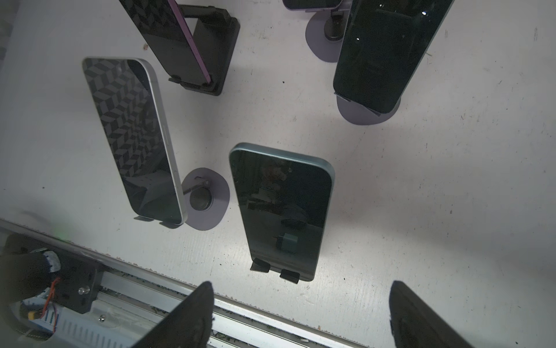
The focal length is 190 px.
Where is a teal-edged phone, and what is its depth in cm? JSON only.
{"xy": [282, 211], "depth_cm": 14.8}
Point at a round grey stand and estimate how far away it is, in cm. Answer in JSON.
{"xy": [207, 199], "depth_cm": 28.2}
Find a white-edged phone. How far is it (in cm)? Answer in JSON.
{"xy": [135, 138], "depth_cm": 17.9}
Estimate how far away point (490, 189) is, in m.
0.226
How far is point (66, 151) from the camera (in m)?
0.351
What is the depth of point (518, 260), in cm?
21.5
